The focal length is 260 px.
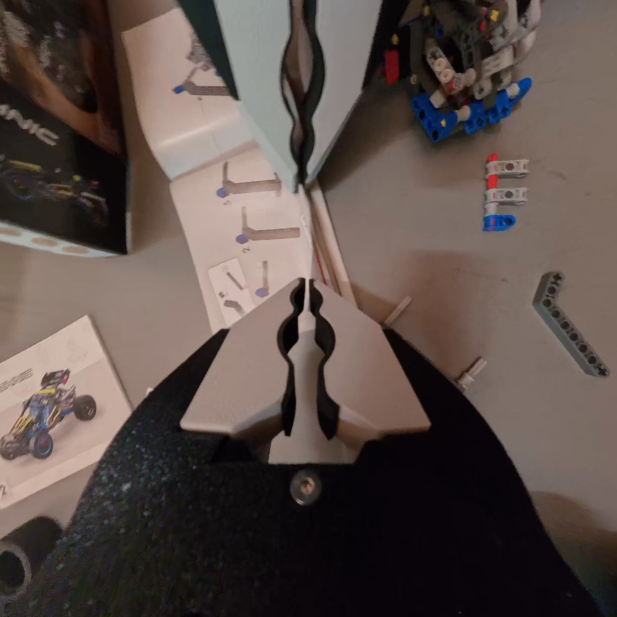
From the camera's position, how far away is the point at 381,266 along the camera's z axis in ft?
0.575

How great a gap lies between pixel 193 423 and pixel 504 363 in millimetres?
181

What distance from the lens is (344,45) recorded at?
10.4 centimetres

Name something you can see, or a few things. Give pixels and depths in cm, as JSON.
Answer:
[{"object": "open instruction booklet", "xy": [253, 213], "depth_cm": 18.7}, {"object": "grey pin", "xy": [467, 378], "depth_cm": 16.0}, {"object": "tan axle", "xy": [397, 310], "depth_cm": 16.8}, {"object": "grey bent beam", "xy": [567, 324], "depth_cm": 15.3}]

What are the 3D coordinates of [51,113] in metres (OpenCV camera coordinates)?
(-0.146, -0.110, 0.147)

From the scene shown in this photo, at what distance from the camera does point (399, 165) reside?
0.175 m

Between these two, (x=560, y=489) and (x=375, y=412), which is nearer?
(x=375, y=412)

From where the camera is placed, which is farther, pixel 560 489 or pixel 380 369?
pixel 560 489

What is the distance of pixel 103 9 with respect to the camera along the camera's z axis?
19.8 cm

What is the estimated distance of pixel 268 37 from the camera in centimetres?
9.6

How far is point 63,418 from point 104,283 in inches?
4.29

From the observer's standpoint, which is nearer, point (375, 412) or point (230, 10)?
point (375, 412)

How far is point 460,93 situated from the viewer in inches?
5.94

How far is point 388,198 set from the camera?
0.176 metres

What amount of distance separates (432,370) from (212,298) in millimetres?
157

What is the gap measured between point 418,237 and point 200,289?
6.23 inches

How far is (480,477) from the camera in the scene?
2.17 inches

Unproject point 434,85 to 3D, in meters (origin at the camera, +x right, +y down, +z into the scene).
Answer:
(0.076, -0.134, 0.156)
